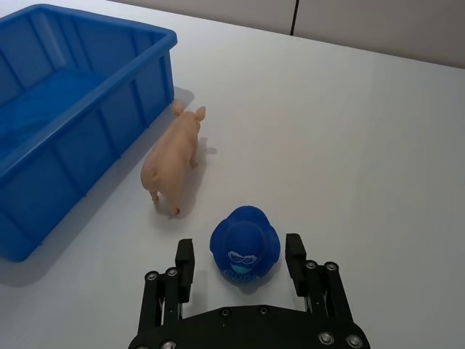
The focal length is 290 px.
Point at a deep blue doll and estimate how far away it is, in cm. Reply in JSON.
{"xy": [245, 243], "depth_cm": 16.2}
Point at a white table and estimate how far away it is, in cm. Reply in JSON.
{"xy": [348, 131], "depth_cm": 29.9}
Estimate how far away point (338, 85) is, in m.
0.358
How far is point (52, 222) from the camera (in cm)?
21.0
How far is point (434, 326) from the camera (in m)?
0.178
